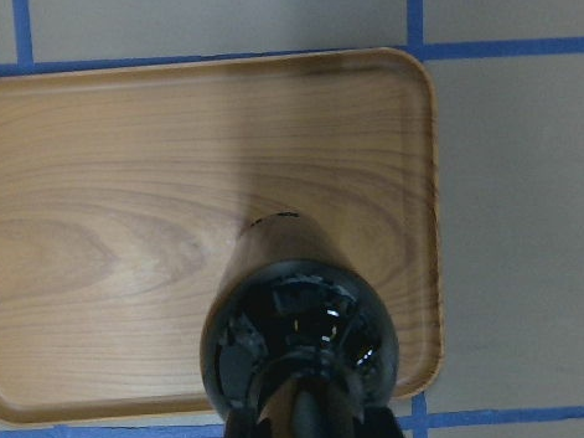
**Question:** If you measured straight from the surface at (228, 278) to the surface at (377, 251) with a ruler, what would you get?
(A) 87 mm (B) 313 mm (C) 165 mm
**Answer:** C

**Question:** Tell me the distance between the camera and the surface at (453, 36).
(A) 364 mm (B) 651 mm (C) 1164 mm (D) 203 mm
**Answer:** A

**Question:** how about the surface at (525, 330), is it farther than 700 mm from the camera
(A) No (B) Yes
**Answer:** A

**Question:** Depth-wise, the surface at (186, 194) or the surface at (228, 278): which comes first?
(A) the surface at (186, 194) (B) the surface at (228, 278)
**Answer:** B

